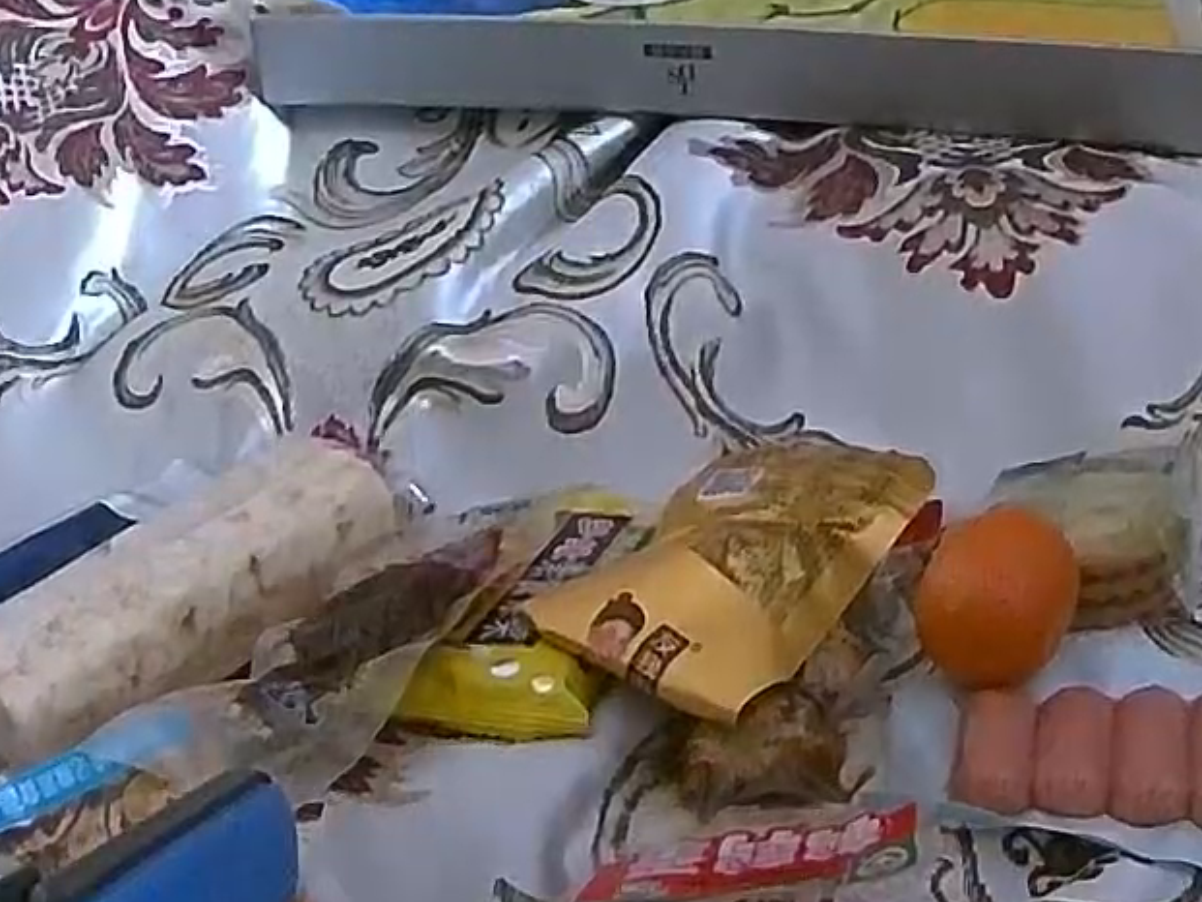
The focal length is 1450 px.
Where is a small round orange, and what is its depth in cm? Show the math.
Location: (995, 597)
Opposite edges: (995, 508), (995, 691)
Size in the image = 691 - 508 = 183 px
True size: about 3.8 cm
Distance from the camera = focal length * true size / size in the image = 1450 * 3.8 / 183 = 30.1 cm
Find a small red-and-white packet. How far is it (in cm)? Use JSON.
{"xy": [750, 858], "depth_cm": 24.7}
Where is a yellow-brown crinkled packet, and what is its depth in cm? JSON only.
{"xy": [730, 583], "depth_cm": 28.5}
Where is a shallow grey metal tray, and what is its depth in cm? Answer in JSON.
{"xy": [750, 97], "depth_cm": 47.6}
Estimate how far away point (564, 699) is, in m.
0.28
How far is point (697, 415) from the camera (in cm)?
40.4
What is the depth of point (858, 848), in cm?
23.8
